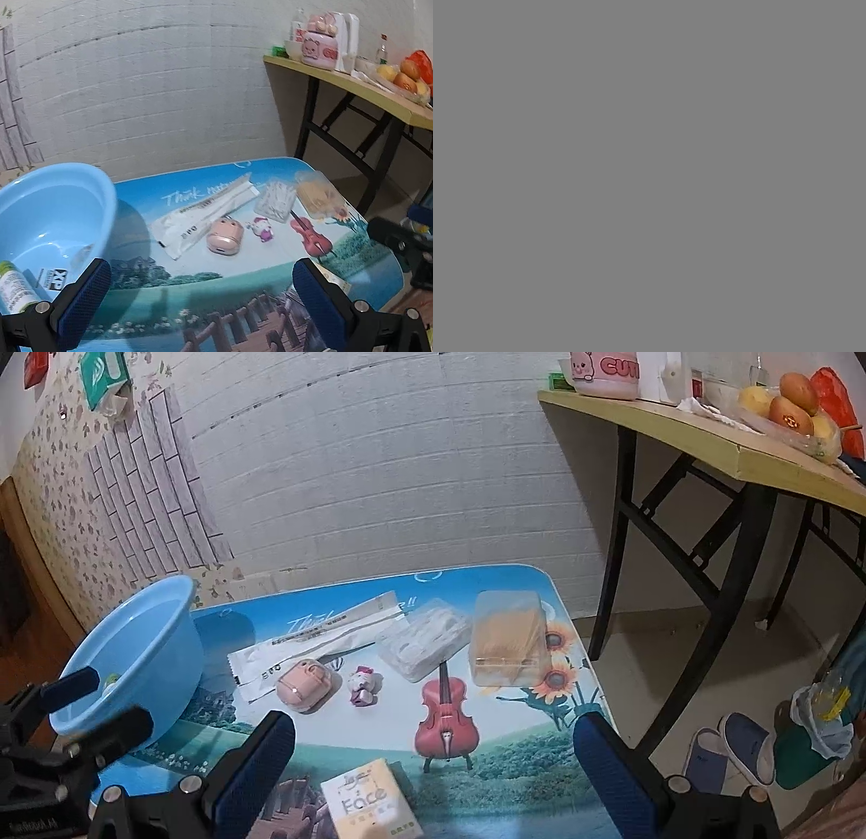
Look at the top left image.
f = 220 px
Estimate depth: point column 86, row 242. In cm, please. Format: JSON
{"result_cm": 24.9}

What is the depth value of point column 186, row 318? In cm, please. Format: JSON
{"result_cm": 18.3}

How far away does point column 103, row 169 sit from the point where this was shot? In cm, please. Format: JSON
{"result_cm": 79.2}

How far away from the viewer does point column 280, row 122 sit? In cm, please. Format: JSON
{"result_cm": 90.4}

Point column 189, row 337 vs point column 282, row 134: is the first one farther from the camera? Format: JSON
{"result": false}

